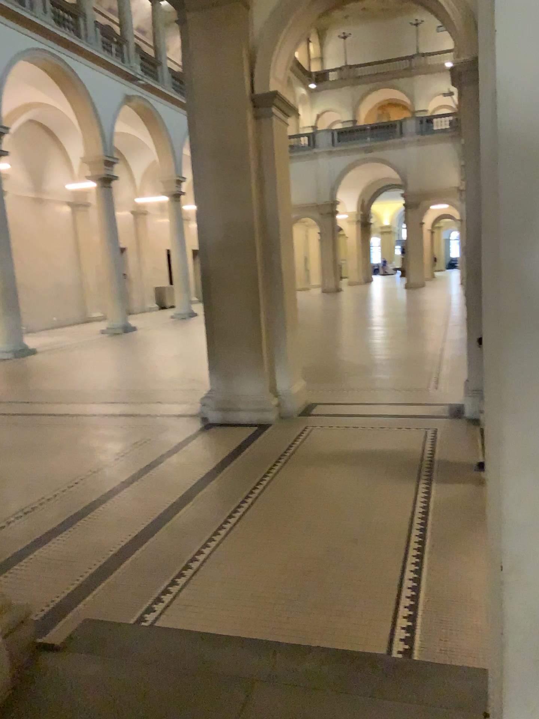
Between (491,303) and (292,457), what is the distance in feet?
11.8

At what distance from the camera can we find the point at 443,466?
14.1 feet

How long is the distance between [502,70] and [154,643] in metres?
2.43

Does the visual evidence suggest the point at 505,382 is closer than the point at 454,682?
Yes

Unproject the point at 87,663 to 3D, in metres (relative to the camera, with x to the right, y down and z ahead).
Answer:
(-0.73, 1.26, 2.42)

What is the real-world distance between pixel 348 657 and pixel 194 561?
109 centimetres

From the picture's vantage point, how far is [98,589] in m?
2.94

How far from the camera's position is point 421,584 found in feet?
9.11

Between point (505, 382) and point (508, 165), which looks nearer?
point (508, 165)

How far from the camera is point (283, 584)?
113 inches

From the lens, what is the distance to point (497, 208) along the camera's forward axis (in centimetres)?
108

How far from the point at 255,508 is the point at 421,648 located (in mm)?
1643

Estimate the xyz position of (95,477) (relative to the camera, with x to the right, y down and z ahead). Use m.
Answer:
(-1.35, 0.98, 4.65)

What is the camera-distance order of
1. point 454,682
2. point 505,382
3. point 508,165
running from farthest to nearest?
point 454,682
point 505,382
point 508,165

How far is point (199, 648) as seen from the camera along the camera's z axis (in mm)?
2439

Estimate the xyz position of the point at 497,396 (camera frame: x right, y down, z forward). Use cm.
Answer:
(46, 9, 120)

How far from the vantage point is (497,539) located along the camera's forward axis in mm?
1210

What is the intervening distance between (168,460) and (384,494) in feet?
6.31

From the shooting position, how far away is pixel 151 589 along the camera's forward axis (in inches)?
114

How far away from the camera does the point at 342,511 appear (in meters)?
3.66

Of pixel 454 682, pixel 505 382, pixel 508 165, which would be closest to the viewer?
pixel 508 165

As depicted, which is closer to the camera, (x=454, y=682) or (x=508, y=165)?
(x=508, y=165)

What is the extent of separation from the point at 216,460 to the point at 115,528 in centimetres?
135
